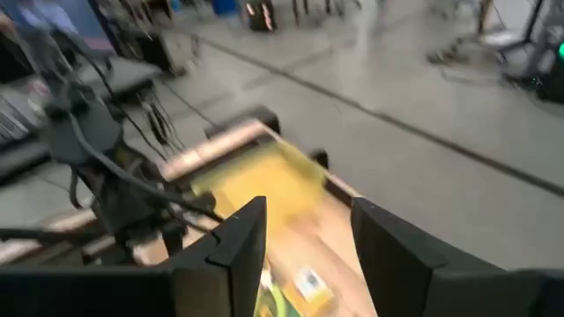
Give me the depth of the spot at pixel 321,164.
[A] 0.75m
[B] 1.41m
A
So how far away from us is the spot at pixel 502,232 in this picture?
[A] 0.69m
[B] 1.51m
B
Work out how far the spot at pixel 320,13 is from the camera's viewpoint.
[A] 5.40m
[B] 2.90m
A
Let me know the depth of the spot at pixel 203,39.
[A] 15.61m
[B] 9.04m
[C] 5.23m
C
